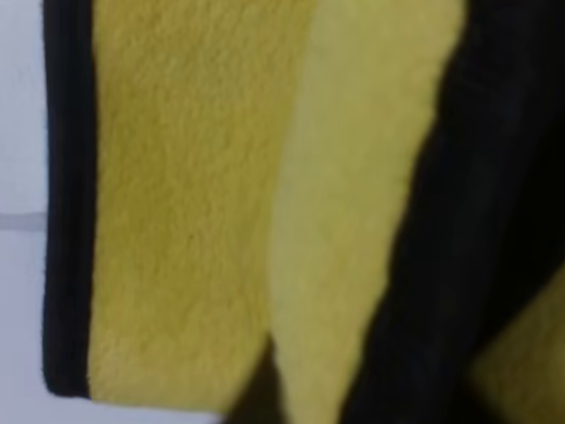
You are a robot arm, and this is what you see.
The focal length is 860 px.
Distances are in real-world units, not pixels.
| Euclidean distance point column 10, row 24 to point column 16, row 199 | 4.0cm. |
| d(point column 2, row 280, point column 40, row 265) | 1.1cm. |
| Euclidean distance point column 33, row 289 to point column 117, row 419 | 3.8cm. |
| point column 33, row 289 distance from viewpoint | 20.9cm. |
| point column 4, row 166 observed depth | 20.5cm. |
